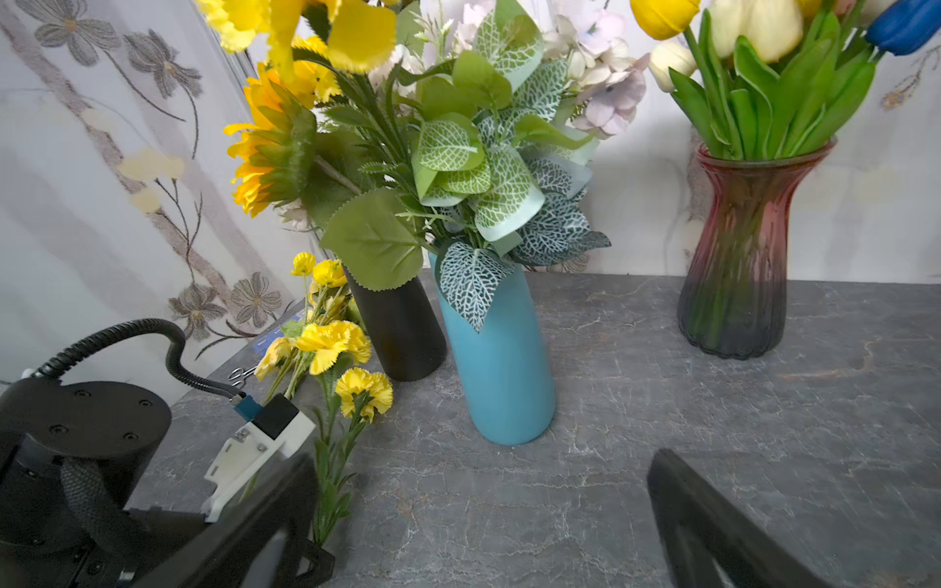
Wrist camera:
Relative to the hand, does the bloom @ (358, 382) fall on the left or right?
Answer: Left.
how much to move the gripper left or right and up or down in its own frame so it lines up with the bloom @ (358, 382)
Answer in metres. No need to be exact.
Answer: 0.15m left; 0.20m down.
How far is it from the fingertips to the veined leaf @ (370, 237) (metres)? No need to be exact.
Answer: 0.18m.
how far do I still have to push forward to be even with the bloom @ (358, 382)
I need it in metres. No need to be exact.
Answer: 0.25m.
